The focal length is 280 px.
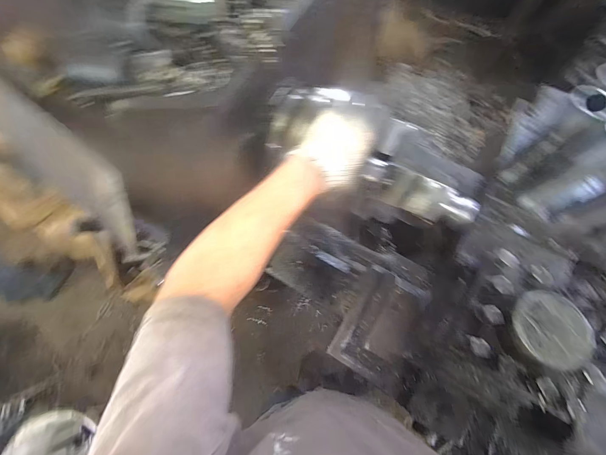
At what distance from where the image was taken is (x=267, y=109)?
466mm

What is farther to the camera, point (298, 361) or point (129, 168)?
point (298, 361)

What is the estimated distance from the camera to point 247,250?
1.022 ft

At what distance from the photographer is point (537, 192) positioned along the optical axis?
20.53 inches

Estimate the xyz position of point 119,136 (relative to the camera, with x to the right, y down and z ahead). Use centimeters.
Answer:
(-24.7, -12.2, 38.3)

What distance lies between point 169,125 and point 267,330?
116.5 centimetres

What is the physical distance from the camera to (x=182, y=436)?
0.21m

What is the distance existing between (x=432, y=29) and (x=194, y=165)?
1952mm

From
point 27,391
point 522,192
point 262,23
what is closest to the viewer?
point 262,23

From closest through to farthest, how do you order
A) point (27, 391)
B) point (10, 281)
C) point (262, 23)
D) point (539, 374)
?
point (539, 374) → point (262, 23) → point (27, 391) → point (10, 281)

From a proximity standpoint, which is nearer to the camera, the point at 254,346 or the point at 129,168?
the point at 129,168

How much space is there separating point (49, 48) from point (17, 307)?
1604mm

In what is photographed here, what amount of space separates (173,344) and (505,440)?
1.856 ft

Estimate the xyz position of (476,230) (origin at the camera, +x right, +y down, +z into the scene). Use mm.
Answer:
(344, 5, 564)

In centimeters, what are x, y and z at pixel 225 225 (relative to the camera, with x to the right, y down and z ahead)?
(-8.7, -0.2, 32.0)

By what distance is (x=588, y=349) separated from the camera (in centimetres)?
33.1

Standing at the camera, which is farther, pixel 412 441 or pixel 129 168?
pixel 129 168

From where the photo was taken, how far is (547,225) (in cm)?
53.8

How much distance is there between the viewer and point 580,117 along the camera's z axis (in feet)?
1.33

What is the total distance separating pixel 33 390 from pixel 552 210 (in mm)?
1936

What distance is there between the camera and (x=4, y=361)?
1.28 m

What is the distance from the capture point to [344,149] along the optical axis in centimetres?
37.3

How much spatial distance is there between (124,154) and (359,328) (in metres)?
0.49
